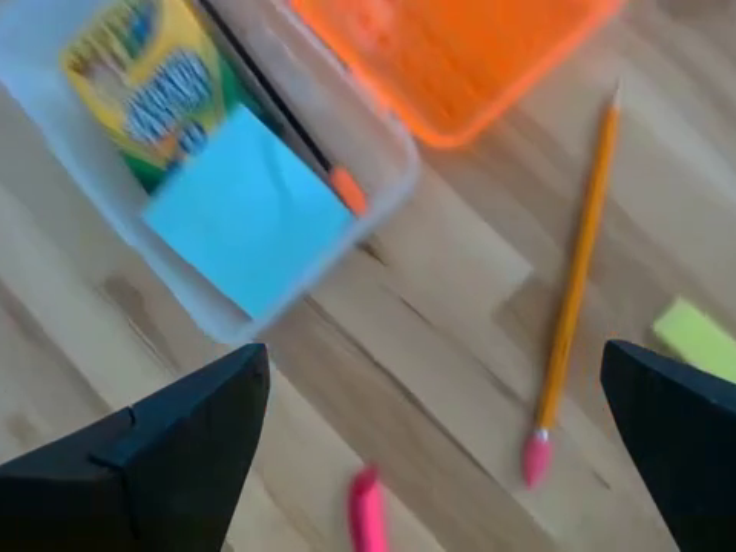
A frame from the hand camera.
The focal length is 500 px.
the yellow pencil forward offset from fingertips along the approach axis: 131mm
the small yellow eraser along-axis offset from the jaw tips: 116mm
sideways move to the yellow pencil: right by 76mm
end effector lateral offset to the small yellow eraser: right by 138mm
